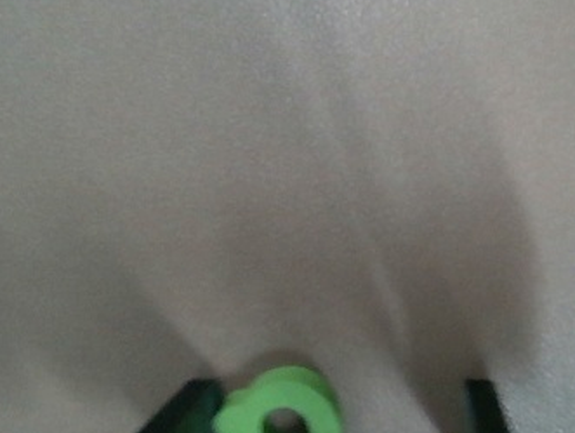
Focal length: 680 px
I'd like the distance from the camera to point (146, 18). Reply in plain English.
The distance from the camera to point (146, 18) is 14.2 cm.
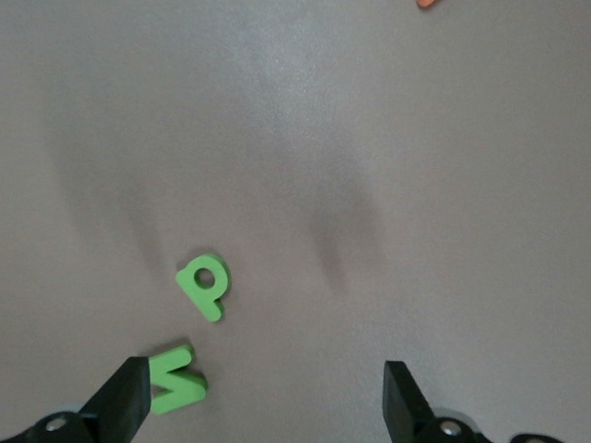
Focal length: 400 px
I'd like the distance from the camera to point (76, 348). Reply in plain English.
The distance from the camera to point (76, 348) is 21.9 cm.
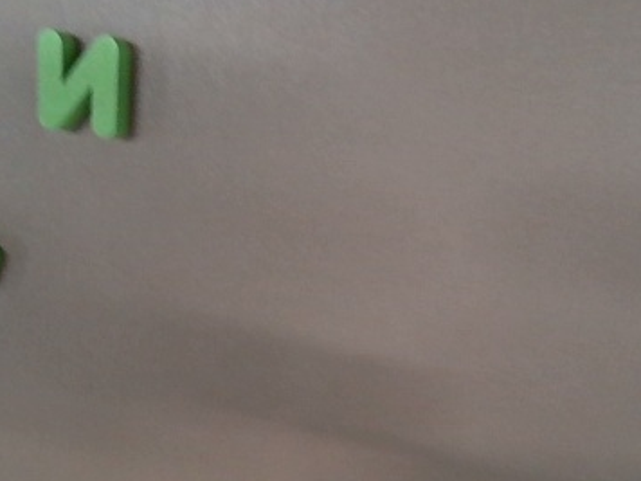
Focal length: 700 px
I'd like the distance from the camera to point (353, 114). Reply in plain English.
The distance from the camera to point (353, 114) is 21.9 cm.
